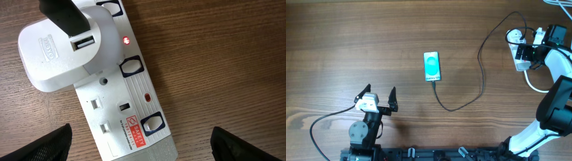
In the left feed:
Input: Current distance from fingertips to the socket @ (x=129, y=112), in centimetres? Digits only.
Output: 3.2
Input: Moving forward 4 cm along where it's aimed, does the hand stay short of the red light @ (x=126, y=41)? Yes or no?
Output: Yes.
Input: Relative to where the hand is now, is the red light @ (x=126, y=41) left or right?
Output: left
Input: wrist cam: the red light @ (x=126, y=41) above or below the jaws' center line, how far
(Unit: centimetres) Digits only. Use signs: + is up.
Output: 5.0
